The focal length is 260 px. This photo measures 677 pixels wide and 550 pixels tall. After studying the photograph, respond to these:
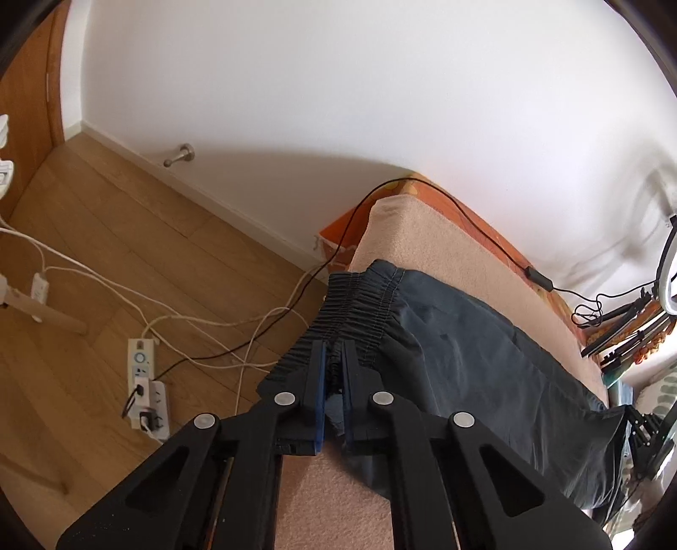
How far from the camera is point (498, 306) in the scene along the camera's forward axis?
24.6 centimetres

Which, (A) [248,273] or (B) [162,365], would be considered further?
(A) [248,273]

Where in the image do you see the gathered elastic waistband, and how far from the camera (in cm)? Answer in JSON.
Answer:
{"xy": [360, 301], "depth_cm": 16.2}

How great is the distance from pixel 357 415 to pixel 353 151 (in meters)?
0.41

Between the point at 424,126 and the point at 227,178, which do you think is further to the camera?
the point at 227,178

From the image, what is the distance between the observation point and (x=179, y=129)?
1.480 ft

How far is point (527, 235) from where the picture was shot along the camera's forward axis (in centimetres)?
35.8

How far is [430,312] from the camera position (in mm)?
174

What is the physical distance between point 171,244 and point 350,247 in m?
0.41

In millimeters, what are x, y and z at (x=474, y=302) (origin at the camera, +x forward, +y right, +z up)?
(216, 130, -19)

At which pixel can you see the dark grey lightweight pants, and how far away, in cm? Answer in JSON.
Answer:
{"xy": [466, 351], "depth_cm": 17.4}

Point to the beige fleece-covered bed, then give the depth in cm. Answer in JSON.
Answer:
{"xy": [444, 237], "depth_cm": 27.4}

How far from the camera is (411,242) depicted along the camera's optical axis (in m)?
0.24

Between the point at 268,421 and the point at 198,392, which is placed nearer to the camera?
the point at 268,421

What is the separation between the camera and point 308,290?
0.60m

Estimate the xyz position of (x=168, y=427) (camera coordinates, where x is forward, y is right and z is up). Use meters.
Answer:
(0.295, -0.256, -0.226)

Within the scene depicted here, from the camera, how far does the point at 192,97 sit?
0.38m

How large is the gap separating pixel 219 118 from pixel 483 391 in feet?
1.93

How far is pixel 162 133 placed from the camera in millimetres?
470

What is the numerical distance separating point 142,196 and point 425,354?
2.417 ft
